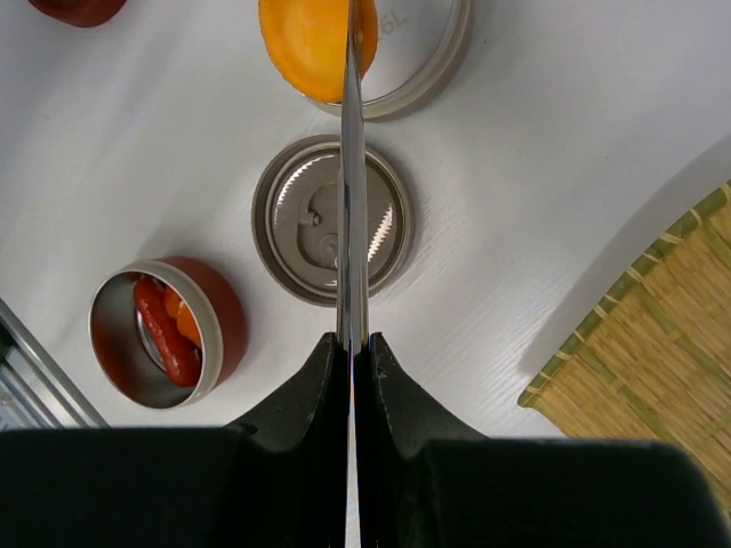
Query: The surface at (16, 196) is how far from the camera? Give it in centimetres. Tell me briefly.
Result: Roughly 41.8cm from the viewpoint.
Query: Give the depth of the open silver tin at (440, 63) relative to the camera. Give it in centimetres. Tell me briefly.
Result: Roughly 23.4cm.
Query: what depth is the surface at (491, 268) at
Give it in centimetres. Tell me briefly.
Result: Depth: 29.0cm.
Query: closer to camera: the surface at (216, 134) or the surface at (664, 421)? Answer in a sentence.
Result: The surface at (664, 421) is nearer.
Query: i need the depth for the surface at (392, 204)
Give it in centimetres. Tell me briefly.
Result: Roughly 29.4cm.
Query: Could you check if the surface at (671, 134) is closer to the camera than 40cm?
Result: Yes.
